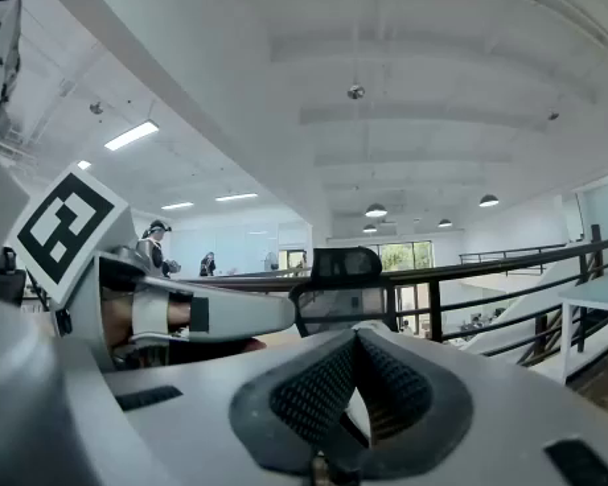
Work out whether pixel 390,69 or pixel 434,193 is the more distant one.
pixel 434,193
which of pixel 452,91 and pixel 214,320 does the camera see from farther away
pixel 452,91
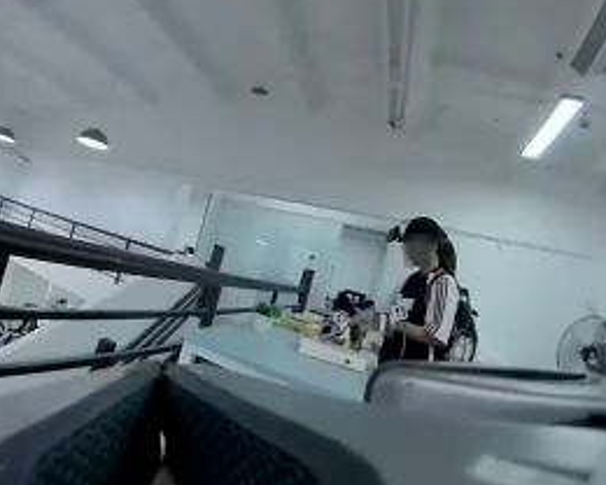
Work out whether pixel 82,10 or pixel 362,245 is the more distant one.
pixel 362,245
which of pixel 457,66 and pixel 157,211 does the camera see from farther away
pixel 157,211
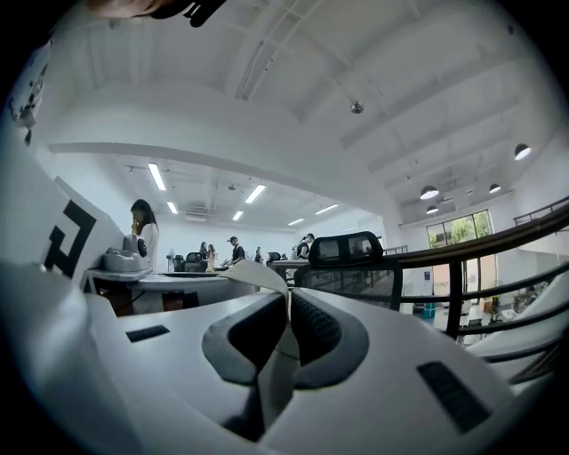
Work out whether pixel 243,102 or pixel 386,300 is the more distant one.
pixel 243,102
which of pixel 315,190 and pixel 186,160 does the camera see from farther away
pixel 315,190
